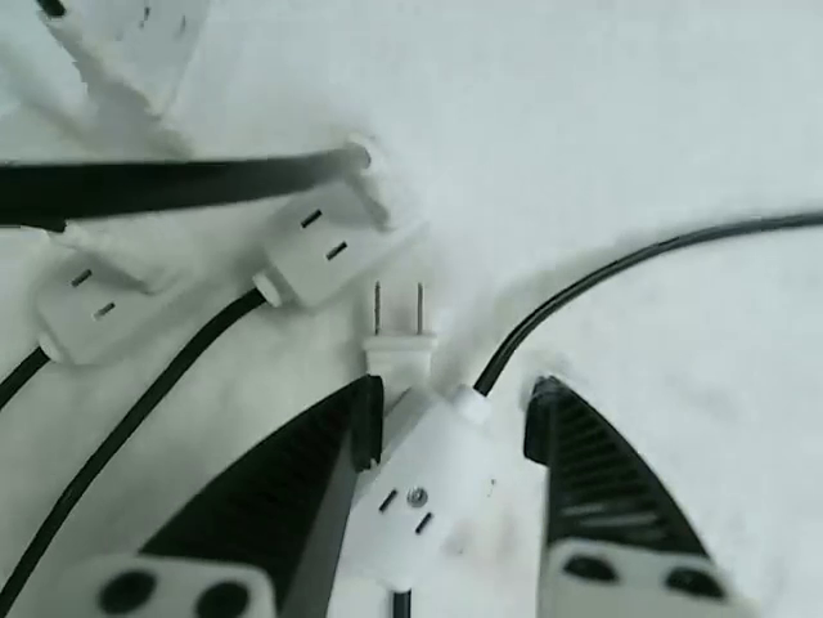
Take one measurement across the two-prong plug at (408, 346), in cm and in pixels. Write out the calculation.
Physical span ≈ 2.2 cm
Edge pixels: (363, 345), (435, 347)
Span in pixels = √((435 - 363)² + (347 - 345)²) = 72 px
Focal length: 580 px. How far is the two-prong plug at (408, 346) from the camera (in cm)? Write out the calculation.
Depth = focal length × physical span / span in pixels = 580 × 2.2 / 72 = 17.7 cm
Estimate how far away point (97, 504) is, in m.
0.19
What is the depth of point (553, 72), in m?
0.19
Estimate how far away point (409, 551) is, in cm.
16.2
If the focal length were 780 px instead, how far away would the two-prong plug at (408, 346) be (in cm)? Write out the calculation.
Depth = focal length × physical span / span in pixels = 780 × 2.2 / 72 = 23.8 cm
